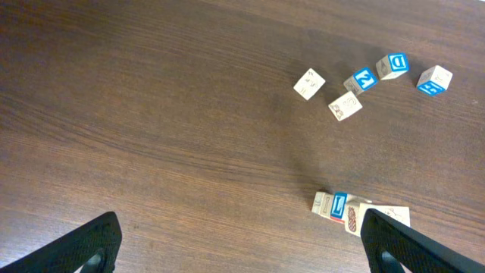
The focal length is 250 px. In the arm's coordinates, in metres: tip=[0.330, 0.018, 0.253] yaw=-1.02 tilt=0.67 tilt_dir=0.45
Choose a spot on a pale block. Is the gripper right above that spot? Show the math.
Pale block: pixel (311, 83)
Where the gripper would land: (226, 198)
Offset right in the image ≈ 0.120 m
Offset up in the image ≈ 0.169 m
Image right, in the arm's axes = (cos(yaw), sin(yaw)) = (cos(-1.02), sin(-1.02)) = (0.523, -0.852)
Image up, in the arm's axes = (-sin(yaw), cos(yaw)) = (0.852, 0.523)
Move = offset right × image right + offset up × image up = 0.120 × (0.523, -0.852) + 0.169 × (0.852, 0.523) = (0.207, -0.014) m
New position = tip + move = (0.330, 0.018) + (0.207, -0.014) = (0.537, 0.004) m
Distance to move = √(0.207² + (-0.014)²) = 0.207 m
Lined up (within 0.02 m)? 0.207 ≥ 0.02, so no
